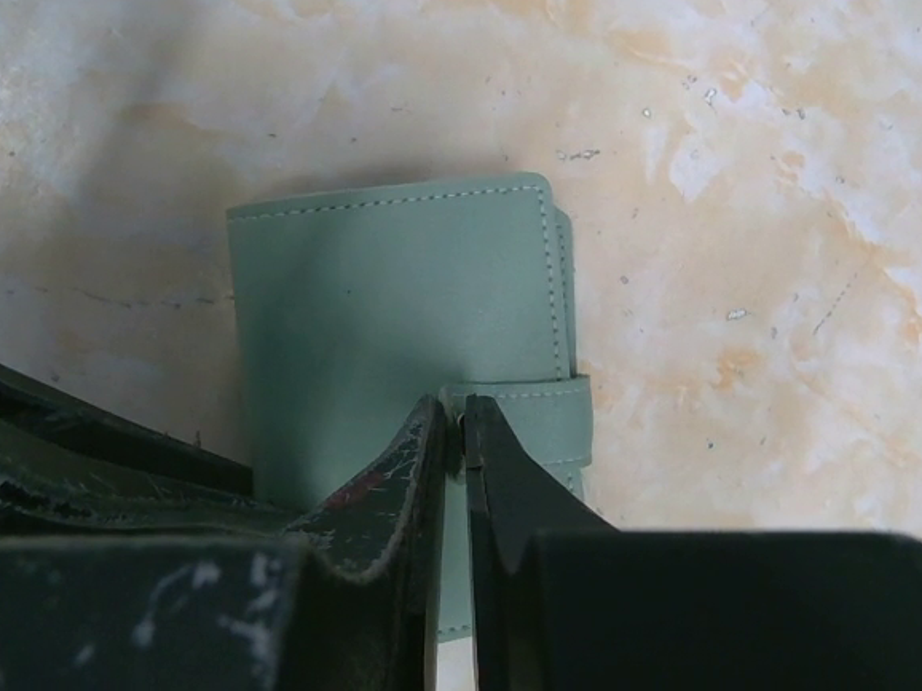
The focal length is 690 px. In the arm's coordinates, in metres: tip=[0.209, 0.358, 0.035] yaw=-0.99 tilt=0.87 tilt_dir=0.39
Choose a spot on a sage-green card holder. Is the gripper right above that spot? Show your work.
Sage-green card holder: at (404, 299)
Spot straight below the gripper: (440, 393)
Gap right in the image: about -0.011 m
Gap up in the image: about 0.023 m
Image right, in the arm's axes = (cos(yaw), sin(yaw)) = (cos(-0.99), sin(-0.99)) = (0.549, -0.836)
Image up, in the arm's axes = (-sin(yaw), cos(yaw)) = (0.836, 0.549)
Move = gap right * image right + gap up * image up = -0.011 * (0.549, -0.836) + 0.023 * (0.836, 0.549) = (0.013, 0.022) m
Target = tip + move = (0.209, 0.358) + (0.013, 0.022) = (0.222, 0.380) m
Distance to move = sqrt(0.013^2 + 0.022^2) = 0.026 m
Lined up (within 0.02 m)? 0.026 >= 0.02, so no
